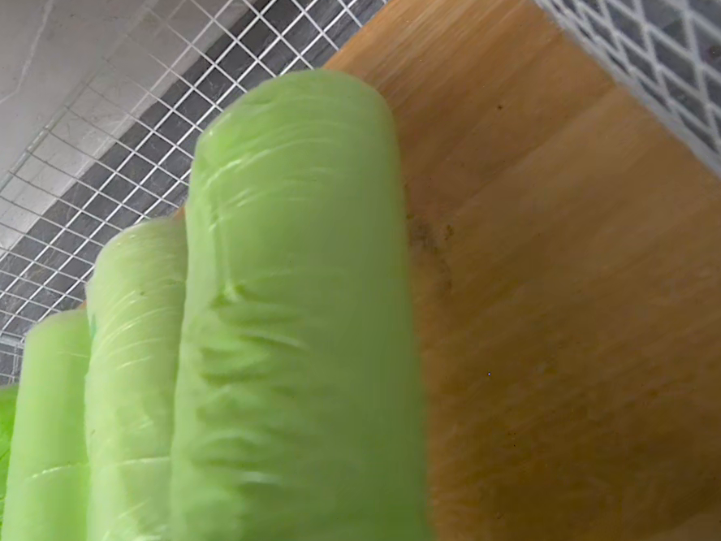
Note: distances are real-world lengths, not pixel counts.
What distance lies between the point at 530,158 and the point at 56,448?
171 millimetres

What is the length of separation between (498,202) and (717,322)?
2.26 inches

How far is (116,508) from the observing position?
0.139m

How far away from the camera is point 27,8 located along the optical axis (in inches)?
11.01

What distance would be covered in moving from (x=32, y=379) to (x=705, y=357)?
0.675 feet

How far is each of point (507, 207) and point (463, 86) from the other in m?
0.044

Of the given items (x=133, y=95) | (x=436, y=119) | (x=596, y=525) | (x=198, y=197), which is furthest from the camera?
(x=133, y=95)

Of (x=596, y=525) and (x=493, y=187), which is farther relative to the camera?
(x=493, y=187)

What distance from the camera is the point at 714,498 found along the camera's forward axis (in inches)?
4.62

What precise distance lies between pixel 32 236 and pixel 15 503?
237 mm

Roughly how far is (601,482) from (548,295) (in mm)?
41

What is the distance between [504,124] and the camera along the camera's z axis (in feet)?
0.539

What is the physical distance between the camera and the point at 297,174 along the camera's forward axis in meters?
0.096

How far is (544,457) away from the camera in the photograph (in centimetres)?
13.6

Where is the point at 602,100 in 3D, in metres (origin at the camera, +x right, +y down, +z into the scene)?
(0.064, -0.043, 0.150)

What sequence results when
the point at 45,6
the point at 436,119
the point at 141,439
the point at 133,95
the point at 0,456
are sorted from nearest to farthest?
the point at 141,439
the point at 436,119
the point at 0,456
the point at 45,6
the point at 133,95

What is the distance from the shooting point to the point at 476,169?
0.166 metres

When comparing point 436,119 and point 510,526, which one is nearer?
point 510,526

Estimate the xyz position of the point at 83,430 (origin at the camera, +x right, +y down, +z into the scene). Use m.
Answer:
(-0.094, 0.050, 0.180)

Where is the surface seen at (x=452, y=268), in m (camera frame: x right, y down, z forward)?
(0.026, -0.001, 0.162)

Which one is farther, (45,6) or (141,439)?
(45,6)

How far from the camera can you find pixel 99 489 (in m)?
0.145

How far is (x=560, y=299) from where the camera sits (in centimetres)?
14.3
